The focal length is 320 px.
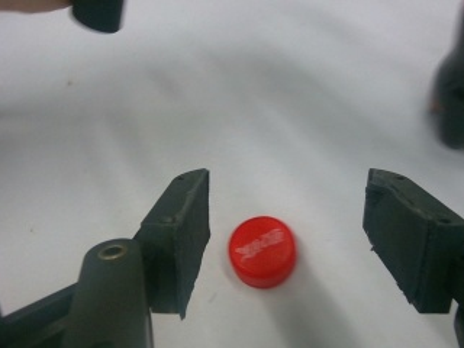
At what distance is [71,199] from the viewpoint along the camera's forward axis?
0.18 meters

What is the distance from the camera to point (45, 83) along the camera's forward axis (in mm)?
259

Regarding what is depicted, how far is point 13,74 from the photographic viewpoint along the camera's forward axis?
275mm

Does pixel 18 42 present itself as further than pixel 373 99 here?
Yes

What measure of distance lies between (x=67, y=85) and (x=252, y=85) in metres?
0.14

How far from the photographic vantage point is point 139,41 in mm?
274

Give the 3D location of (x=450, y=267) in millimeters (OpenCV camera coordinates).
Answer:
(48, 20, 64)

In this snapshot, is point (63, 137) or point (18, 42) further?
point (18, 42)

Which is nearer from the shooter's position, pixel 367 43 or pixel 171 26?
pixel 367 43

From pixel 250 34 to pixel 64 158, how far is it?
16.5 centimetres

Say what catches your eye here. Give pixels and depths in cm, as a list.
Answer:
- red cap [263, 251]: 13.2 cm

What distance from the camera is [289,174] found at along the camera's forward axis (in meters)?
0.16

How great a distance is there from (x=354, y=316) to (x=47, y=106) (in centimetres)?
24.2

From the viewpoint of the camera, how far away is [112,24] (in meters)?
0.17

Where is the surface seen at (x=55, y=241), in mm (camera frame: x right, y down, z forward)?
(-88, 34, 166)

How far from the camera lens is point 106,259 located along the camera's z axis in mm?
66

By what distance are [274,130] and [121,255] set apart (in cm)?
13.5

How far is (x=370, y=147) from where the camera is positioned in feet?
0.54
